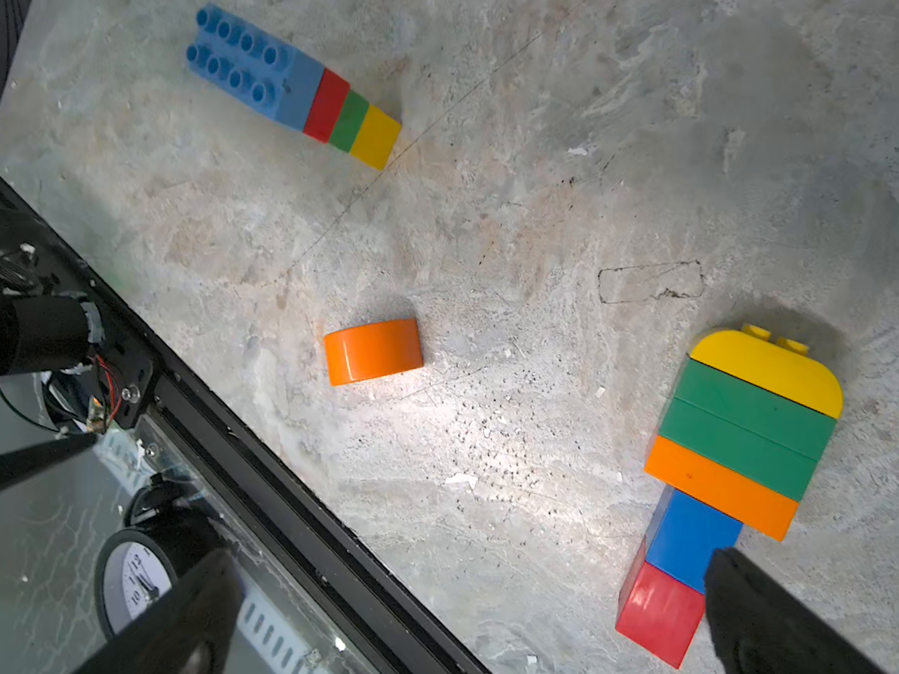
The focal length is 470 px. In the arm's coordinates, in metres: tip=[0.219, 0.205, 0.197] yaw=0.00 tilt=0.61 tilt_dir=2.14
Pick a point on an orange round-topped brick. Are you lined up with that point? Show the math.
Orange round-topped brick: at (377, 349)
Spot straight below the gripper: (581, 419)
Offset right in the image ≈ -0.120 m
Offset up in the image ≈ 0.037 m
Image right, in the arm's axes = (cos(yaw), sin(yaw)) = (cos(0.00), sin(0.00)) = (1.000, 0.000)
Image up, in the arm's axes = (-sin(yaw), cos(yaw)) = (0.000, 1.000)
Move = offset right × image right + offset up × image up = -0.120 × (1.000, 0.000) + 0.037 × (0.000, 1.000) = (-0.120, 0.037) m
Goal = tip + move = (0.219, 0.205) + (-0.120, 0.037) = (0.099, 0.242) m
Length of the move = √((-0.120)² + 0.037²) = 0.126 m
Lined up (within 0.02 m)? 0.126 ≥ 0.02, so no
